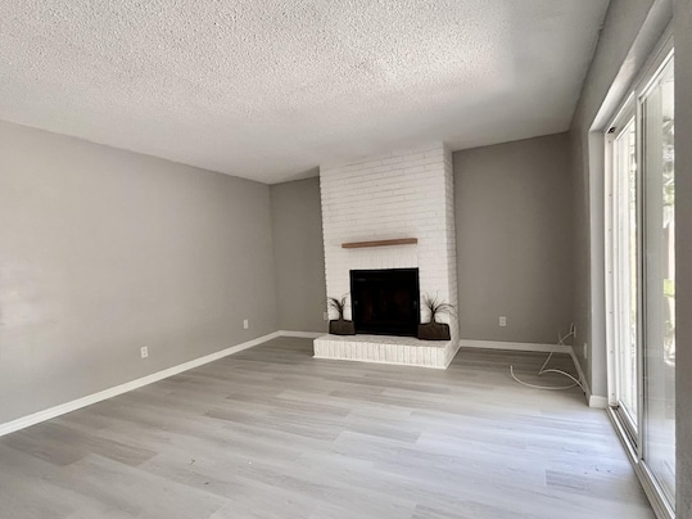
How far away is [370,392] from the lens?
118 inches

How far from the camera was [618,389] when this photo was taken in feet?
7.76

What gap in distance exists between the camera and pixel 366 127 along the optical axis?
3239 millimetres

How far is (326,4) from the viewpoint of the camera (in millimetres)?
1625

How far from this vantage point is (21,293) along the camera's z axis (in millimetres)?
2739

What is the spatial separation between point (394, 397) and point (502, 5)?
2.73 meters

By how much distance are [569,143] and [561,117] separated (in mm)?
496

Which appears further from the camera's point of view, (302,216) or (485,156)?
(302,216)

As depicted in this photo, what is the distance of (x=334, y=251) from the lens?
4.53 meters

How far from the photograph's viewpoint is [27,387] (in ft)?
8.93

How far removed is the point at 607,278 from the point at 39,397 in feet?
14.7

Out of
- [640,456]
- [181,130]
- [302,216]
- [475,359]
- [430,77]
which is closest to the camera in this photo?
[640,456]

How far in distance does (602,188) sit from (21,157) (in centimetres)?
447

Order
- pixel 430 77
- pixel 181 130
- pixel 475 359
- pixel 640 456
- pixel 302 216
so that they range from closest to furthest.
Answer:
pixel 640 456 → pixel 430 77 → pixel 181 130 → pixel 475 359 → pixel 302 216

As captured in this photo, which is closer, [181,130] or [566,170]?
[181,130]

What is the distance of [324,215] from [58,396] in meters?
3.27

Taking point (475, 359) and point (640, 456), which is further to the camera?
point (475, 359)

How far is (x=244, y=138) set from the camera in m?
3.37

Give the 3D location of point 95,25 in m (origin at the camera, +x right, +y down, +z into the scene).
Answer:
(-1.23, -1.15, 1.69)

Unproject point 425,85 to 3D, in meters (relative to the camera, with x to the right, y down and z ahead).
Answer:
(0.58, -1.26, 2.48)

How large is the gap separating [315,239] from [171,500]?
3.85m

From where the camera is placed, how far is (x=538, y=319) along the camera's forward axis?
3913mm

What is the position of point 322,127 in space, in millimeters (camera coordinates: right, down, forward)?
(-216, -1232, 3196)
